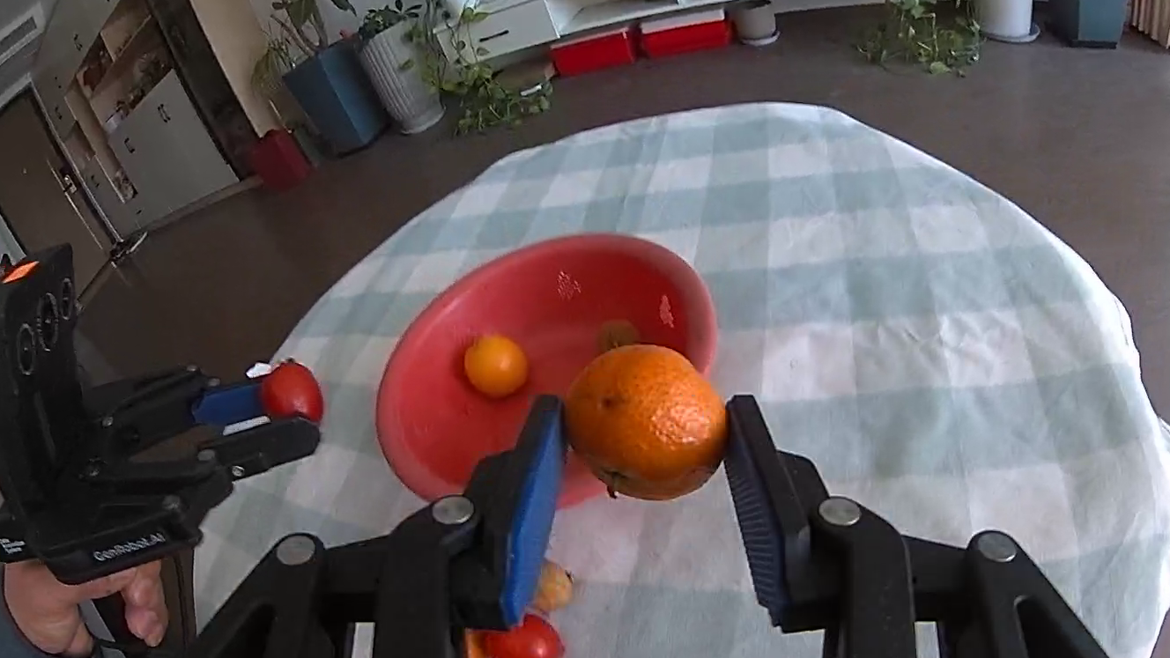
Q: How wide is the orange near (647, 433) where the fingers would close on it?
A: 3.2 cm
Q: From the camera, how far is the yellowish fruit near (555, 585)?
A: 21.9 cm
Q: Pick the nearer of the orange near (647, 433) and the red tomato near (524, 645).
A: the orange
